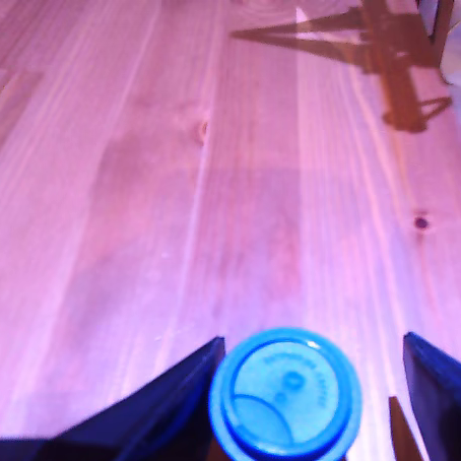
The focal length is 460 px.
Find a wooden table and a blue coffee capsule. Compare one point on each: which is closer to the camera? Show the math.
Wooden table: pixel (220, 183), depth ≈ 20.8 cm
Blue coffee capsule: pixel (286, 402), depth ≈ 9.9 cm
Comparison: 9.9 < 20.8
Closer to the camera: blue coffee capsule
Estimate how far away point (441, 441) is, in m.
0.099
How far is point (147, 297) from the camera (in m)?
0.169
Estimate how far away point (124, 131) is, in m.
0.228
